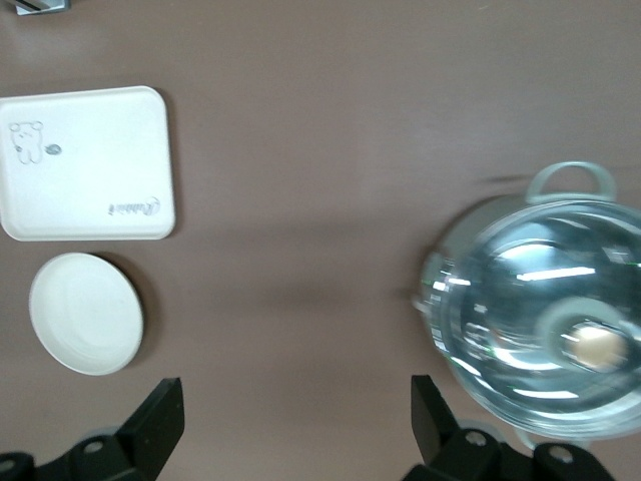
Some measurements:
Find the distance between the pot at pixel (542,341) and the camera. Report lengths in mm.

~345 mm

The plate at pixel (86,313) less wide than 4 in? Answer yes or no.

no

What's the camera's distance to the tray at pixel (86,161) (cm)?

~58.8 cm

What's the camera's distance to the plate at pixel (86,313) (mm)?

~632 mm

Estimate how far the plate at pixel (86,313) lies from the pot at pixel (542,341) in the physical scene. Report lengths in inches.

~25.7 in

